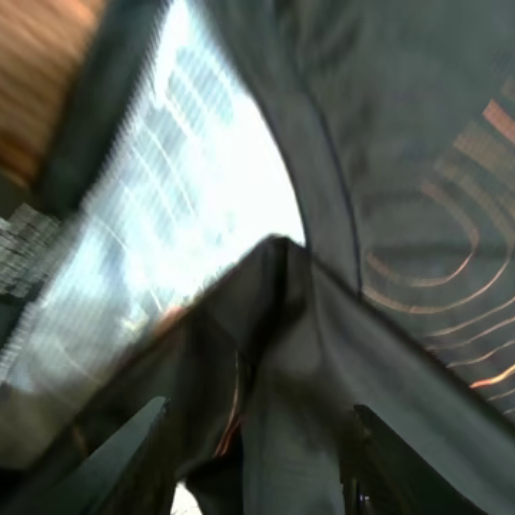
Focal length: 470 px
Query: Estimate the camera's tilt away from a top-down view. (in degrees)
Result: Approx. 11 deg
